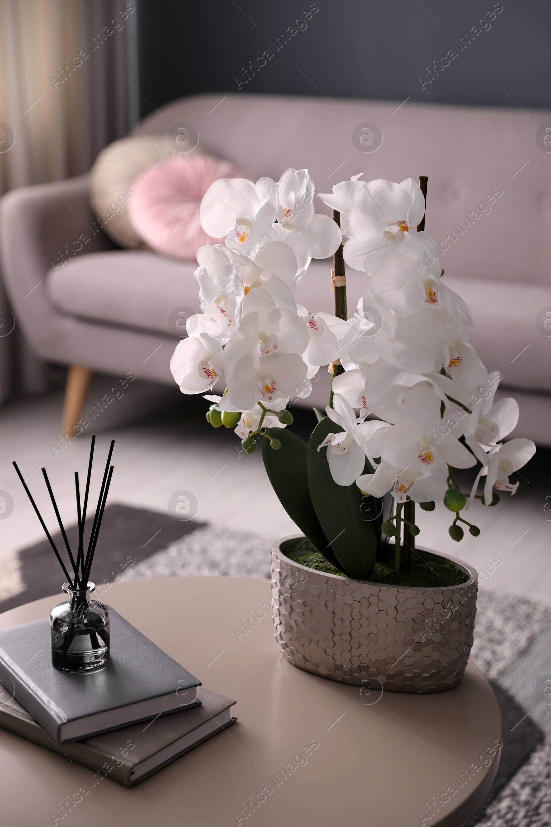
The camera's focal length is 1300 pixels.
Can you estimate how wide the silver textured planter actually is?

around 0.23 metres

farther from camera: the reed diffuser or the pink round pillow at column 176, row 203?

the pink round pillow

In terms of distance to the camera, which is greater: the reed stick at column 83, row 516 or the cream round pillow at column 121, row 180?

the cream round pillow

